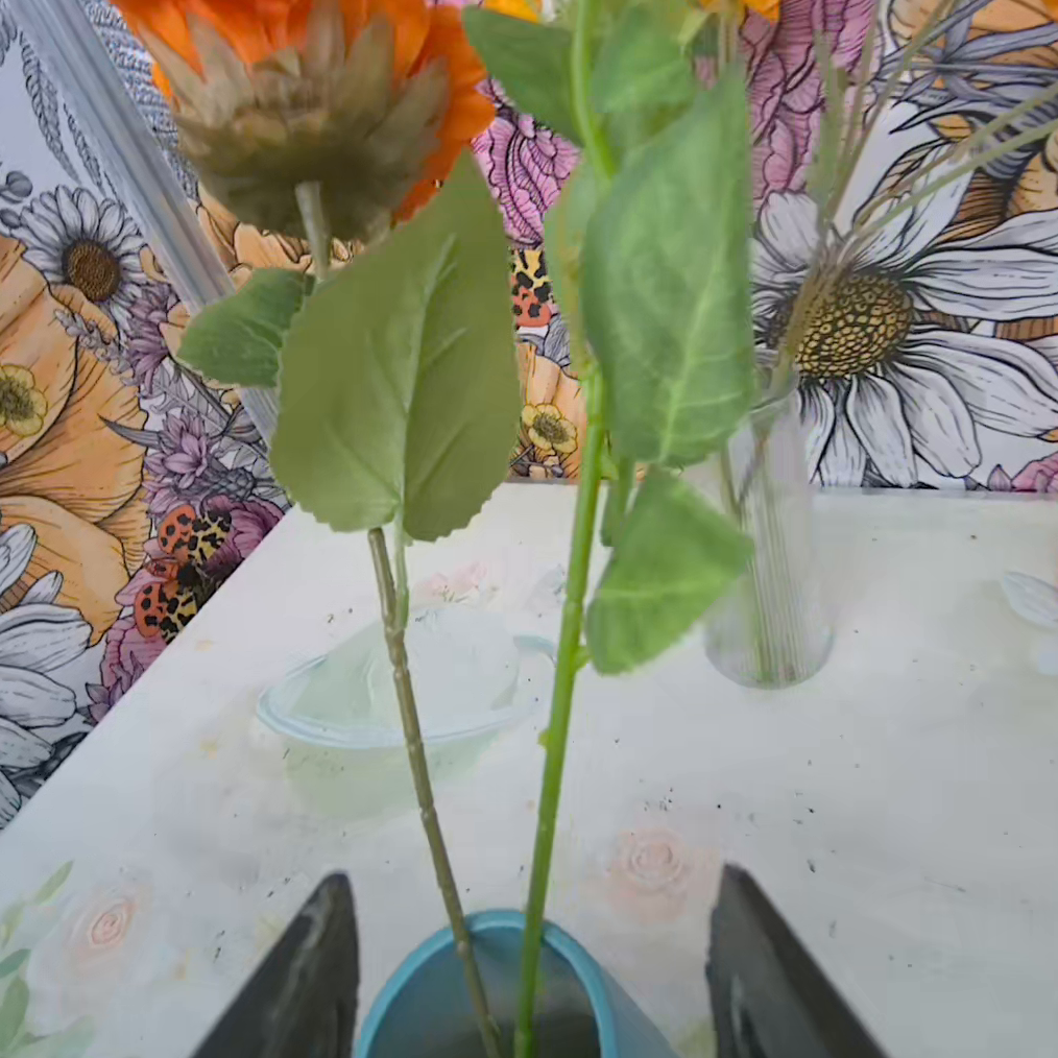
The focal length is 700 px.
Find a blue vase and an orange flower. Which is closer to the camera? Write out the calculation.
Blue vase: at (424, 1022), depth ≈ 19.5 cm
Orange flower: at (319, 77), depth ≈ 16.1 cm
Compare the depths: 16.1 < 19.5
Closer: orange flower
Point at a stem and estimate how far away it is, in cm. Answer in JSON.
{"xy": [598, 430], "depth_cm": 13.0}
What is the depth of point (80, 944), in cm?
47.6
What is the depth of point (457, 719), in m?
0.526
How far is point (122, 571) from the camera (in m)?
0.703
